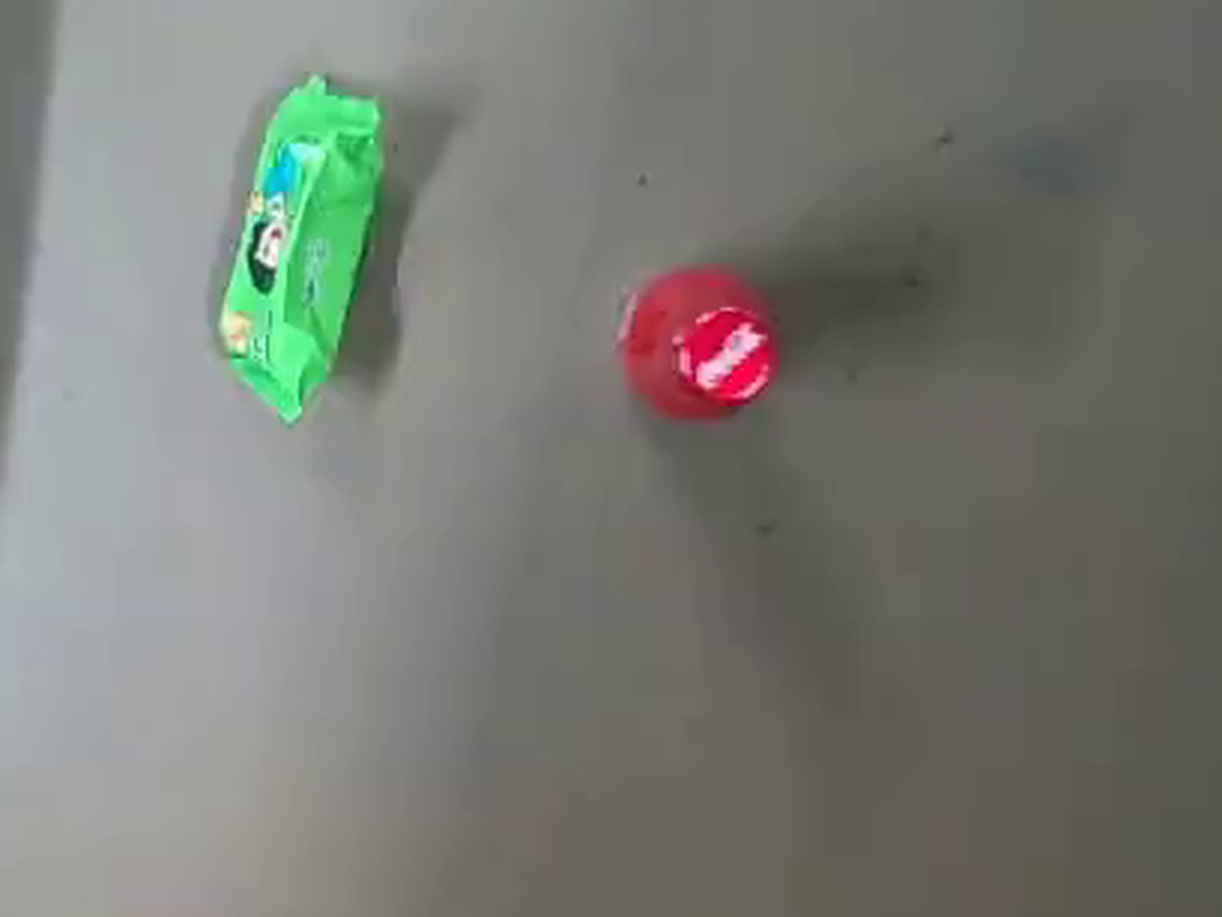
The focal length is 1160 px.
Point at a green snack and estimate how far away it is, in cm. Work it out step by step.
Location: (309, 210)
Edge pixels: (263, 398), (339, 97)
Size in the image = √((339 − 263)² + (398 − 97)²) = 310 px
True size ≈ 12.0 cm
Distance = focal length × true size ÷ size in the image = 1160 × 12.0 ÷ 310 = 44.9 cm
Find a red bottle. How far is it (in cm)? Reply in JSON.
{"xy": [694, 330], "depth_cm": 31.7}
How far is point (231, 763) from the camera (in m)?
0.556
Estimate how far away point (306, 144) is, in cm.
43.9
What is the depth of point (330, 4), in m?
0.468
